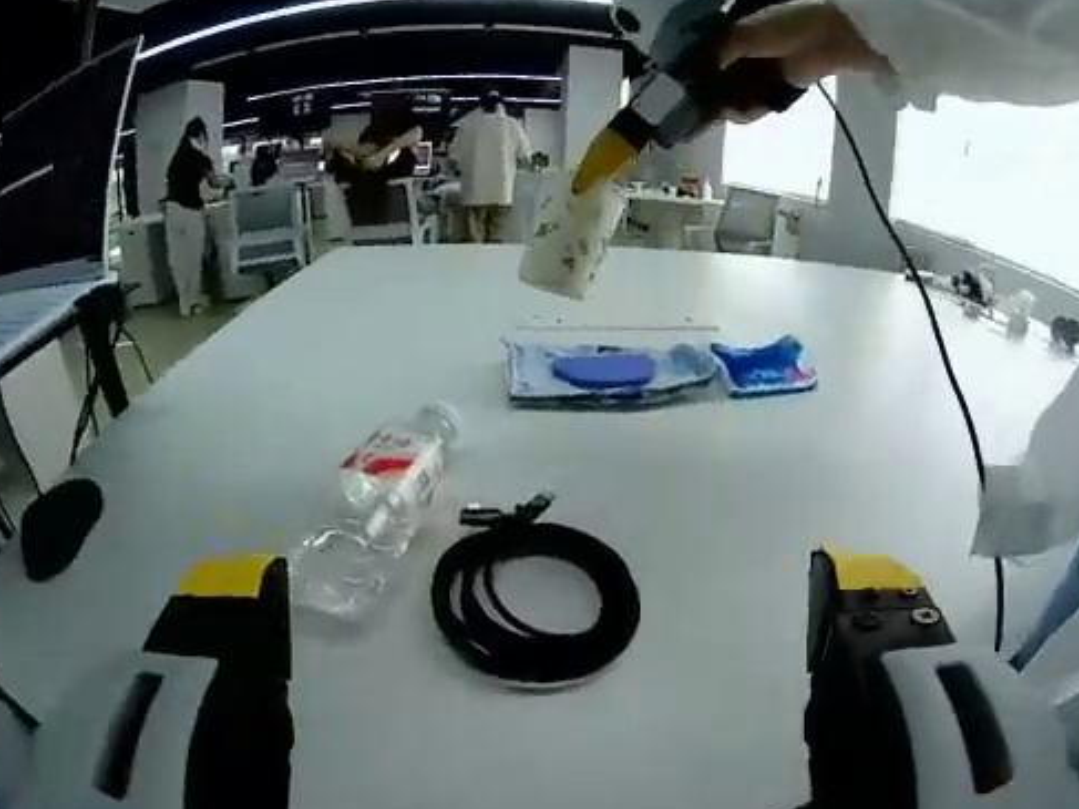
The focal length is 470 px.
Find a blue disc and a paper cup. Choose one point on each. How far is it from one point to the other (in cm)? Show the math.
Blue disc: pixel (614, 369), depth ~ 47.2 cm
Paper cup: pixel (574, 224), depth ~ 30.6 cm
Gap in the image plane ~ 11.3 cm
Depth gap = 47.2 - 30.6 = 16.6 cm
Total distance = sqrt(gap in the image plane**2 + depth gap**2) = sqrt(11.3**2 + 16.6**2) = 20.1 cm
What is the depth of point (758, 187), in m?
3.761
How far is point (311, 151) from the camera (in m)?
3.042
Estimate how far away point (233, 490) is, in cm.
27.9
